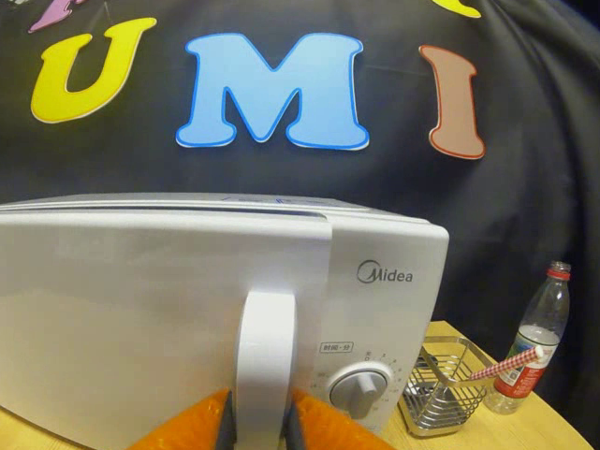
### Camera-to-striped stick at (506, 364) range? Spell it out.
Twenty centimetres

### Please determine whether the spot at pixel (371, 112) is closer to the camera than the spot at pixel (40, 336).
Nope

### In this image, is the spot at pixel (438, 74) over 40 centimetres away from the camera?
Yep

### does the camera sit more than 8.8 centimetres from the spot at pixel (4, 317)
Yep

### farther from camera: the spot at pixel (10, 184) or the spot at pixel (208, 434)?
The spot at pixel (10, 184)

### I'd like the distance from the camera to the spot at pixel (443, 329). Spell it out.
Forty-nine centimetres

